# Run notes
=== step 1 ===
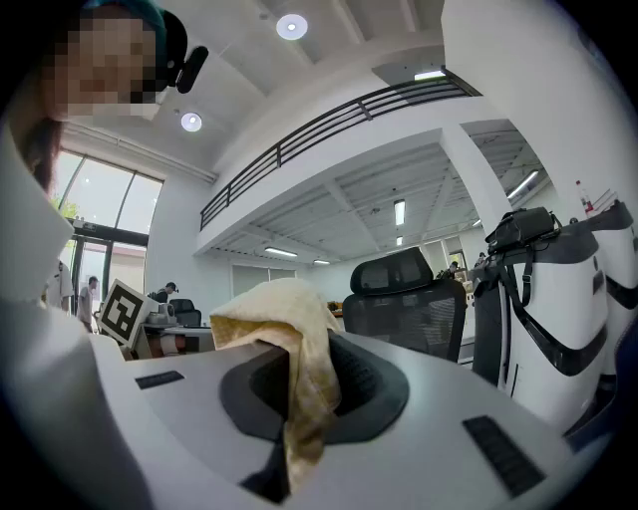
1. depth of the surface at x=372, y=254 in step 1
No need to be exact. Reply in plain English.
Depth: 6.6 m.
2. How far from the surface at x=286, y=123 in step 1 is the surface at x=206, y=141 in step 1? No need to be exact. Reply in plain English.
approx 2.8 m
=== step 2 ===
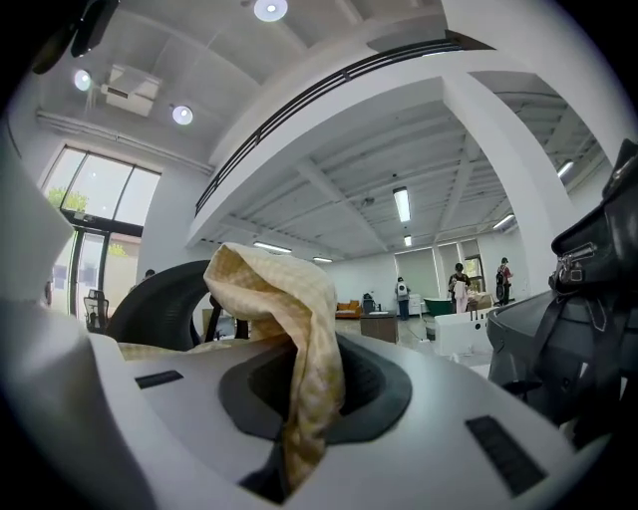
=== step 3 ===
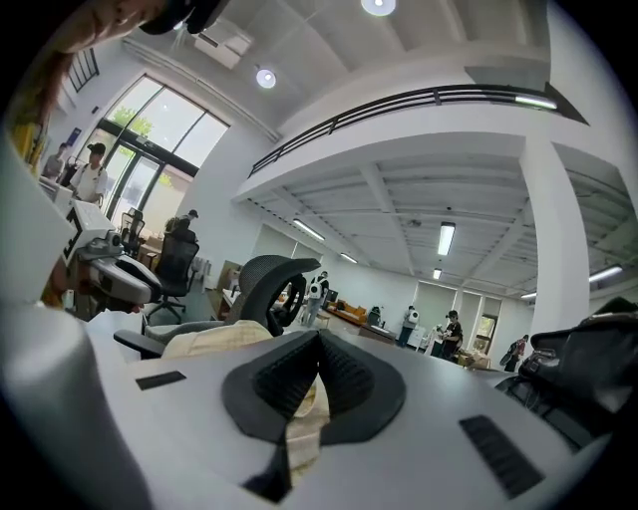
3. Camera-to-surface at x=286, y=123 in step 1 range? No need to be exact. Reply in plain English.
2.6 m.
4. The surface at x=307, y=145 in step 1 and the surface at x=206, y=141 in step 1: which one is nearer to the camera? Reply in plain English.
The surface at x=307, y=145 in step 1, by the look of it.
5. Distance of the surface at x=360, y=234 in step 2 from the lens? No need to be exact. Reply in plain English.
Roughly 4.1 m.
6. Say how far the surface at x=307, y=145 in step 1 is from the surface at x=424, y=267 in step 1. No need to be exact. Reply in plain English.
2.4 m
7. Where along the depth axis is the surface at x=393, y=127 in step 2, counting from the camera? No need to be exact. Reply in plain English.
1.2 m.
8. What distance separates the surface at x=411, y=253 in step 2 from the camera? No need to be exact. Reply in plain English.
The camera is 5.5 m from the surface at x=411, y=253 in step 2.
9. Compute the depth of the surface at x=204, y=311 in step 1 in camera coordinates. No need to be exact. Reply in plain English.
Its depth is about 3.3 m.
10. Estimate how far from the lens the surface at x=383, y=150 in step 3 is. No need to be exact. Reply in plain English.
About 1.1 m from the camera.
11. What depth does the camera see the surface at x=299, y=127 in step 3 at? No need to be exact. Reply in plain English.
Somewhere near 3.3 m.
